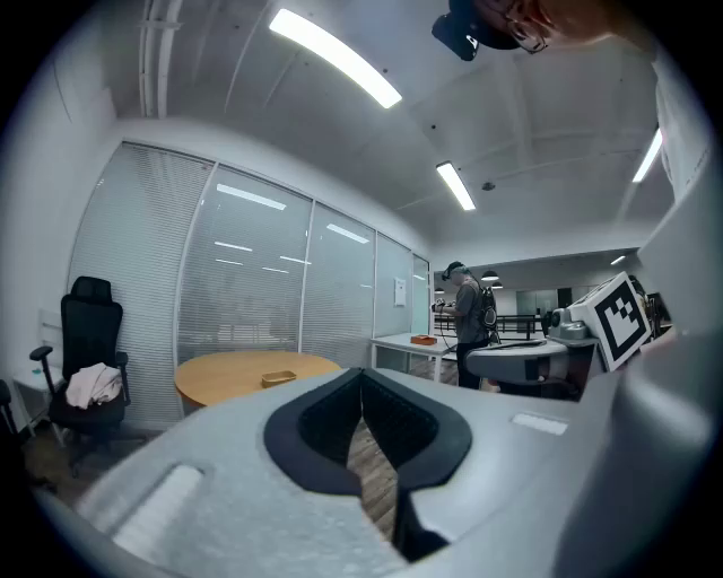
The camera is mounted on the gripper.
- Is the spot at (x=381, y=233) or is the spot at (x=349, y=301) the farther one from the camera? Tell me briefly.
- My answer is the spot at (x=381, y=233).
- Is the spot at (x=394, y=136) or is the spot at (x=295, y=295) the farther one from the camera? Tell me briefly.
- My answer is the spot at (x=394, y=136).
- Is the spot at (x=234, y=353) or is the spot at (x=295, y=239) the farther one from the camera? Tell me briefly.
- My answer is the spot at (x=295, y=239).
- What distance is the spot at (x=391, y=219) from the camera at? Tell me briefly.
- 9.9 ft.
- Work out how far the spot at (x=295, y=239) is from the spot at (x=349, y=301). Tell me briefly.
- It's about 3.2 ft.
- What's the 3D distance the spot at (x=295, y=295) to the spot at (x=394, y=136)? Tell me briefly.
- That's roughly 8.4 ft.
